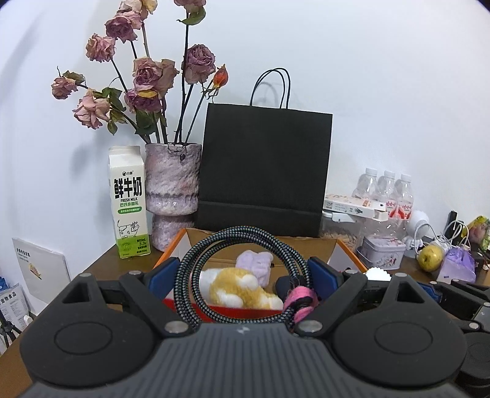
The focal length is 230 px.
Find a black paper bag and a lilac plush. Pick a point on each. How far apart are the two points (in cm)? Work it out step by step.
Black paper bag: pixel (264, 165), depth ≈ 43.3 cm
Lilac plush: pixel (257, 263), depth ≈ 37.3 cm
Offset in the image plane ≈ 17.4 cm
Depth offset = 43.3 - 37.3 = 6.0 cm
Straight-line distance = √(offset in the image plane² + depth offset²) = √(17.4² + 6.0²) = 18.4 cm
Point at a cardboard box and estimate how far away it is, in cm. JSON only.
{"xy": [330, 250], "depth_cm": 45.6}
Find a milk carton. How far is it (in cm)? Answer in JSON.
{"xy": [126, 167], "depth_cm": 39.6}
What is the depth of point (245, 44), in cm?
46.5
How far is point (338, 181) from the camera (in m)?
0.544
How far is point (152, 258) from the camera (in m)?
0.449
